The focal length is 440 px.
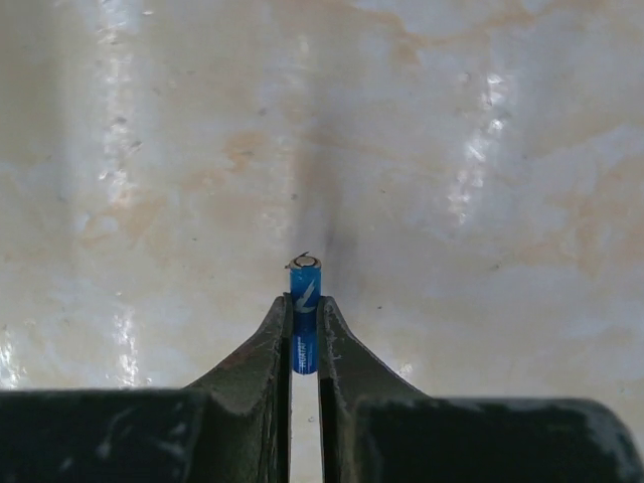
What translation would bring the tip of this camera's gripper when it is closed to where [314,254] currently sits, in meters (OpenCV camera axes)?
(0.002, -0.017, 0.011)

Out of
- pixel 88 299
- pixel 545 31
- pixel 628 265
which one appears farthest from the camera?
pixel 88 299

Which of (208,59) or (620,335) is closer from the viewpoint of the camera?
(208,59)

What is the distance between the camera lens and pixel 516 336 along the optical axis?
168 mm

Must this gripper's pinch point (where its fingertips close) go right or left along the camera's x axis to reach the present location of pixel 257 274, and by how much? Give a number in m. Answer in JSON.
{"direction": "left", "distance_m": 0.020}

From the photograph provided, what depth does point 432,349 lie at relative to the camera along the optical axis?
0.17 m

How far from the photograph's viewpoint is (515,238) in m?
0.15

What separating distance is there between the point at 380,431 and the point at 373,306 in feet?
0.44

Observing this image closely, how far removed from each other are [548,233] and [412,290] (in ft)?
0.17

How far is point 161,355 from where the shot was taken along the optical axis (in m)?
0.19

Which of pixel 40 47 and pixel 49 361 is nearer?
pixel 40 47

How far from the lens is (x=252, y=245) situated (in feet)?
0.53

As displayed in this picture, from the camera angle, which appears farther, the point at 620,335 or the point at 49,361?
the point at 49,361

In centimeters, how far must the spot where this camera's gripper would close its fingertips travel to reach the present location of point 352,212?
3.5

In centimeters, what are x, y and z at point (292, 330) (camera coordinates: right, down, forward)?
(-0.8, 2.5, 12.0)

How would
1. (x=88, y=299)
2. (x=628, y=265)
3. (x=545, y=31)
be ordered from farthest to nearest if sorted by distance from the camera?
(x=88, y=299) → (x=628, y=265) → (x=545, y=31)

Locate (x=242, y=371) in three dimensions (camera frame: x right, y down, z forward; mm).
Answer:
(-15, 25, 83)

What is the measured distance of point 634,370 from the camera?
0.17 metres

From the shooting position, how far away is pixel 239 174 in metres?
0.15

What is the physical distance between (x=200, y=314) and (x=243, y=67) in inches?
3.79

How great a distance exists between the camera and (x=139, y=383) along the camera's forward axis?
0.638 feet

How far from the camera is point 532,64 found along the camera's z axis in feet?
0.42

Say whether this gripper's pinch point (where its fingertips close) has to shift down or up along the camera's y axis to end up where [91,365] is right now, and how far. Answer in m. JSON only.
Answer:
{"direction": "down", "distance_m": 0.035}

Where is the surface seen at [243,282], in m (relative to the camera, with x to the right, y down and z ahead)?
(-0.031, 0.016, 0.168)

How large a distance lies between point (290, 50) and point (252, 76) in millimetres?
14

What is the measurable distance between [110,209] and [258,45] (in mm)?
81

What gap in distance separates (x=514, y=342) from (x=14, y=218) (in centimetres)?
19.9
